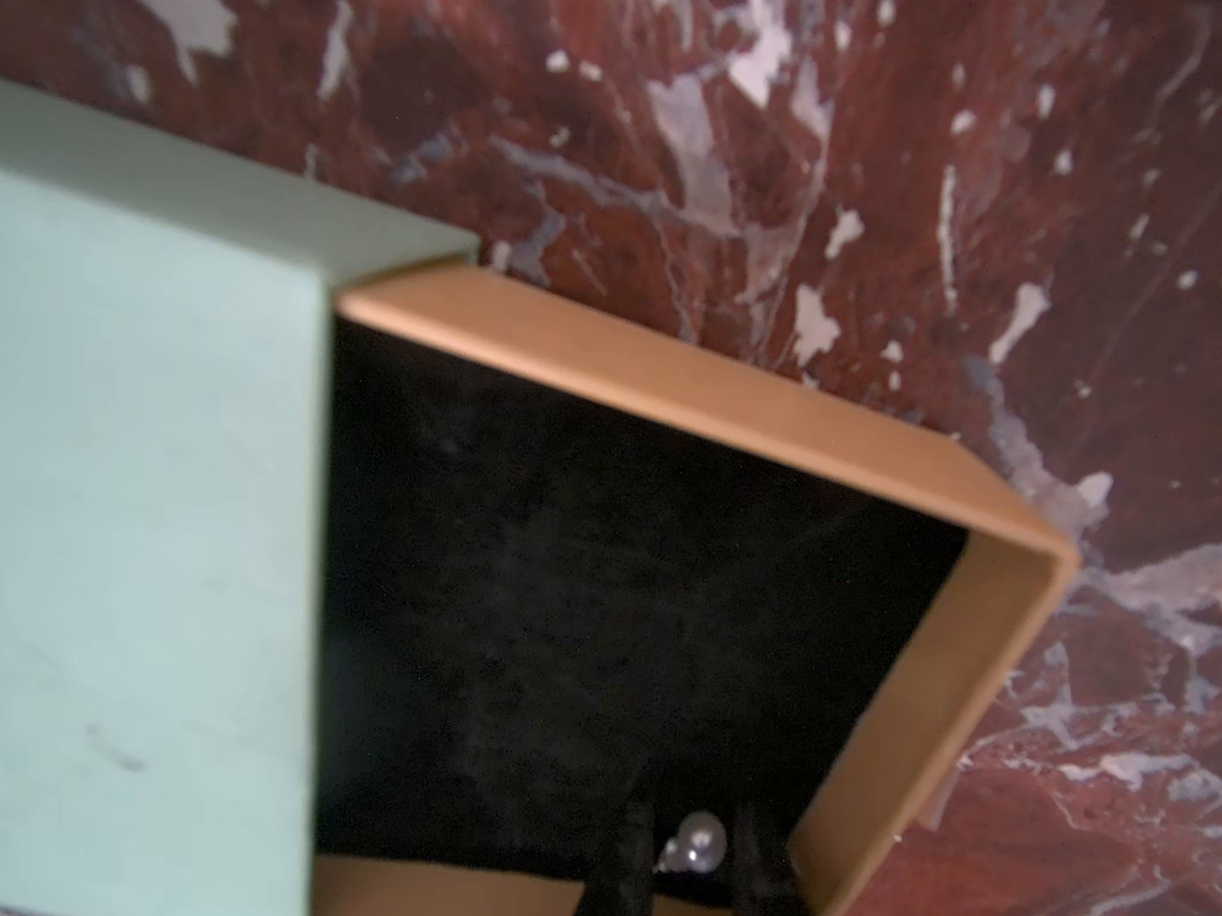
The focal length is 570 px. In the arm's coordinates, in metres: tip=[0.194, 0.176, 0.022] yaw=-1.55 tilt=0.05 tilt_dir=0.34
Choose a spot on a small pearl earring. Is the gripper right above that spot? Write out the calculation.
Small pearl earring: at (700, 841)
Where the gripper would land: (692, 825)
Error right in the picture ≈ 0.001 m
Error up in the picture ≈ 0.001 m
Picture right, in the arm's axes = (cos(yaw), sin(yaw)) = (cos(-1.55), sin(-1.55)) = (0.021, -1.000)
Picture up, in the arm's axes = (-sin(yaw), cos(yaw)) = (1.000, 0.021)
Move = error right × picture right + error up × picture up = 0.001 × (0.021, -1.000) + 0.001 × (1.000, 0.021) = (0.001, -0.001) m
Goal = tip + move = (0.194, 0.176) + (0.001, -0.001) = (0.195, 0.175) m
Distance to move = √(0.001² + (-0.001)²) = 0.001 m
Lined up (within 0.02 m)? 0.001 < 0.02, so yes
